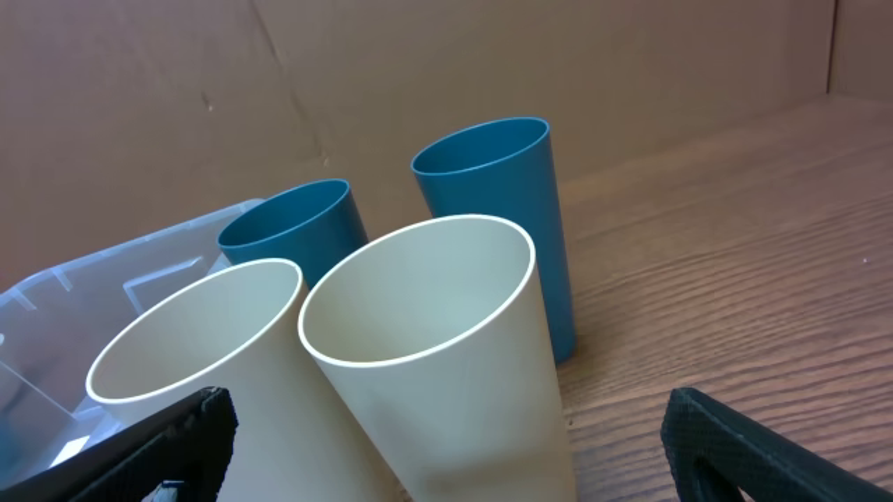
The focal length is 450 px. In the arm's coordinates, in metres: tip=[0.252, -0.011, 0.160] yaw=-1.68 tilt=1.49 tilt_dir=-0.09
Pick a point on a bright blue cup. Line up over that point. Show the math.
Bright blue cup: pixel (484, 172)
Going straight down, the gripper lands: below the image
Offset right in the image ≈ 0.019 m
Offset up in the image ≈ 0.177 m
Image right, in the arm's axes = (cos(yaw), sin(yaw)) = (cos(-1.68), sin(-1.68)) = (-0.109, -0.994)
Image up, in the arm's axes = (-sin(yaw), cos(yaw)) = (0.994, -0.109)
Move = offset right × image right + offset up × image up = 0.019 × (-0.109, -0.994) + 0.177 × (0.994, -0.109) = (0.174, -0.038) m
Target = tip + move = (0.252, -0.011) + (0.174, -0.038) = (0.426, -0.049) m
Distance to move = √(0.174² + (-0.038)²) = 0.178 m
Lined up before moving (within 0.02 m)? 0.178 ≥ 0.02, so no
